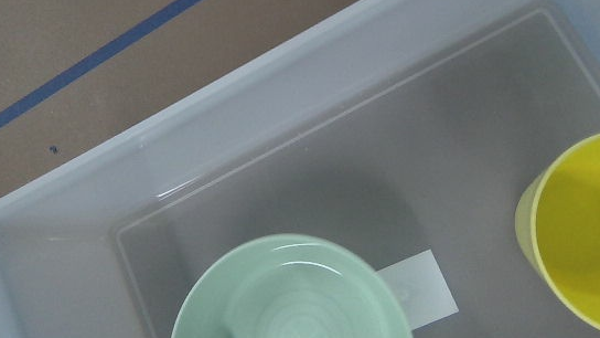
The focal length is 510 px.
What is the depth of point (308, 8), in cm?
32.2
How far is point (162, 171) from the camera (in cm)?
28.4
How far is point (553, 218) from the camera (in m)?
0.264
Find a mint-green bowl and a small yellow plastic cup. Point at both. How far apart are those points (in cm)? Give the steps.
Mint-green bowl: at (292, 303), depth ~ 28.3 cm
Small yellow plastic cup: at (579, 222), depth ~ 26.1 cm
Offset in the image plane ~ 15.4 cm
Depth offset = 28.3 - 26.1 = 2.2 cm
Distance = sqrt(offset in the image plane**2 + depth offset**2) = sqrt(15.4**2 + 2.2**2) = 15.6 cm
